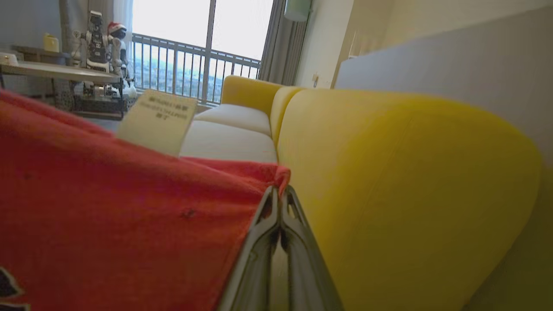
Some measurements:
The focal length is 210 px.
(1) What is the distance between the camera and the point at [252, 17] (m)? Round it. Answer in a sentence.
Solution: The range from the camera to the point at [252, 17] is 3.10 meters.
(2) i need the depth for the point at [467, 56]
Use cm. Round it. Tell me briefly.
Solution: The point at [467, 56] is at a depth of 51 centimeters.
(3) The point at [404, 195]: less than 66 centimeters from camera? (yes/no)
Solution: yes
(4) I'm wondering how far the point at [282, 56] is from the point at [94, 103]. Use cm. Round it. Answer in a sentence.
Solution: The direct distance between the point at [94, 103] and the point at [282, 56] works out to 240 centimeters.
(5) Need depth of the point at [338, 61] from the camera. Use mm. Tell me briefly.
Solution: The point at [338, 61] sits 1487 millimeters from the camera.
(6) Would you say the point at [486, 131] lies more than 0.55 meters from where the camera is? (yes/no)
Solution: no
